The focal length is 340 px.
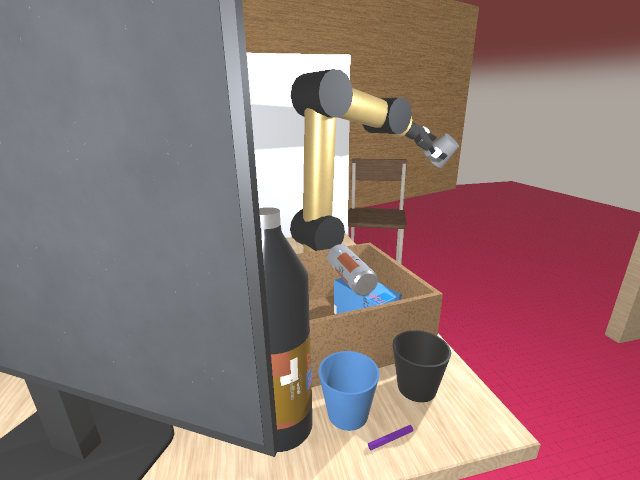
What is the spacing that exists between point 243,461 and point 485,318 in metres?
1.987

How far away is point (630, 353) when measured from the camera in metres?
1.754

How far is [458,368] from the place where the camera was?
22.67 inches

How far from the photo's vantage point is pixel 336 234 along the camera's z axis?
855 mm

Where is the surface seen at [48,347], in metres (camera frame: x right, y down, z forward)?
(-0.272, 0.108, 0.340)

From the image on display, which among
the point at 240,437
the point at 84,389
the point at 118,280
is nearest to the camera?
the point at 118,280

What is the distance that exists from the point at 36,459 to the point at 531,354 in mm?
1998

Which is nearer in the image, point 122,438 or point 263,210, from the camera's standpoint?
point 263,210

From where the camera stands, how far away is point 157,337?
0.282 meters

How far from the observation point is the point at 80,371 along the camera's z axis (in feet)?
1.105

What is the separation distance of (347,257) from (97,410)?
0.471 metres

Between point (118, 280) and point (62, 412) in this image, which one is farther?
point (62, 412)

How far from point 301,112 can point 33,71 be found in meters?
0.620

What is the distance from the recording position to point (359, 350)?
550mm

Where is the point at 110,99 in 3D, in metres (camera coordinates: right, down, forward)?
(-0.133, -0.090, 0.216)

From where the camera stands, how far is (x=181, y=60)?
19.2cm

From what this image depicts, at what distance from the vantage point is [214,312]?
25.2cm

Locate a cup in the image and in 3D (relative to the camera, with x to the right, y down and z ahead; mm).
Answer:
[420, 352], at (164, 183, 552)
